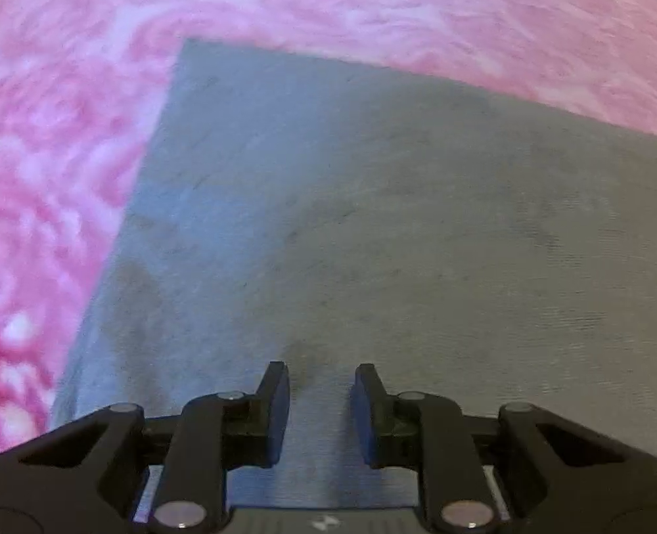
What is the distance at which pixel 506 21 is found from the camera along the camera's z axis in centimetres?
38.9

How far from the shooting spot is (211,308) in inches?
6.97

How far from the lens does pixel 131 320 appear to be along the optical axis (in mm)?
173

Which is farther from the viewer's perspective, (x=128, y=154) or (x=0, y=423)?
(x=128, y=154)

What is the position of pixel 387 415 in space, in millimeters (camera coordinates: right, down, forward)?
(13, 33, 105)

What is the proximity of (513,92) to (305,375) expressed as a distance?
0.275 m

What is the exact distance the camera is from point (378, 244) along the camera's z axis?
0.198 metres

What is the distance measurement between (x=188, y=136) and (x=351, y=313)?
12.0 centimetres

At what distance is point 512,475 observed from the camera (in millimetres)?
80

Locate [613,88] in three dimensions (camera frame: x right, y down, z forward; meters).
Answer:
(0.250, -0.157, 0.353)

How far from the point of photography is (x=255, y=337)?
0.173 metres

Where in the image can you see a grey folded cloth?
[443, 234]

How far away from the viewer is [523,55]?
1.181 ft

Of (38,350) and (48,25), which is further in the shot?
(48,25)

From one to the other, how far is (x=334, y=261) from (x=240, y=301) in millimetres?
40

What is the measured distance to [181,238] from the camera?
0.630ft

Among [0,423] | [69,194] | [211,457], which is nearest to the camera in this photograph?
[211,457]

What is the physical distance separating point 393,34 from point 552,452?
35.5 centimetres
